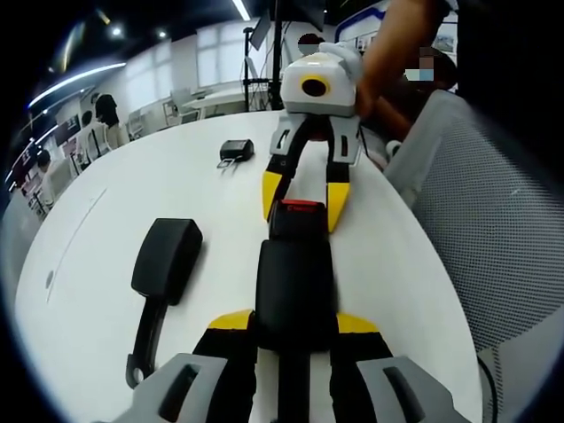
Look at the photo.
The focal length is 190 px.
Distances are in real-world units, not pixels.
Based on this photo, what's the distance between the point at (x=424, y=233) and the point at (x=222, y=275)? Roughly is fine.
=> My estimate is 0.21 metres.
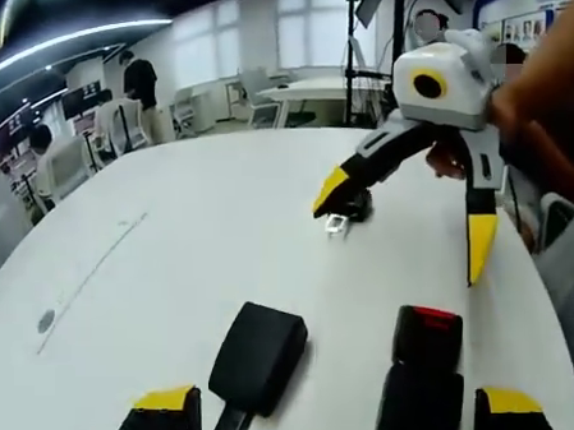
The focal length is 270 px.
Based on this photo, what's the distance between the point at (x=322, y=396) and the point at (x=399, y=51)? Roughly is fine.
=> My estimate is 0.94 metres.
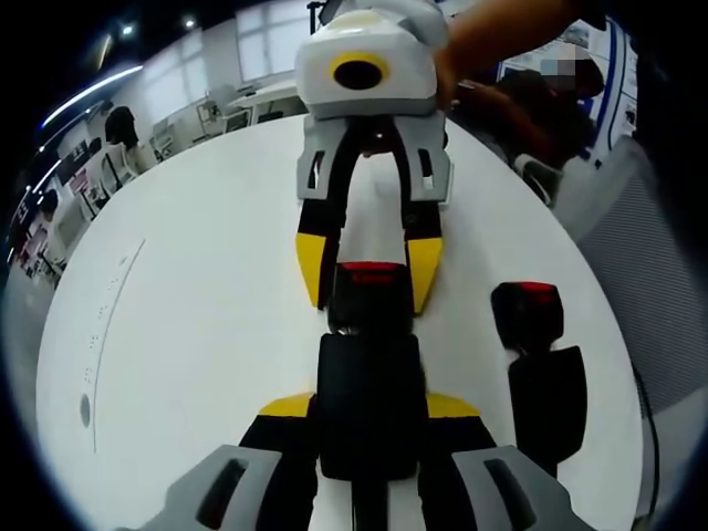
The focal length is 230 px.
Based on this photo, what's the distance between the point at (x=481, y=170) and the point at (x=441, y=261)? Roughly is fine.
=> My estimate is 0.20 metres.
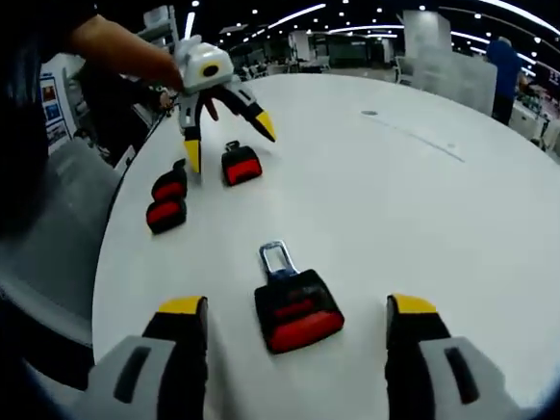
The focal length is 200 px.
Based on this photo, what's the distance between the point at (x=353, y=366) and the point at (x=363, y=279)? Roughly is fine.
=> My estimate is 0.07 metres.
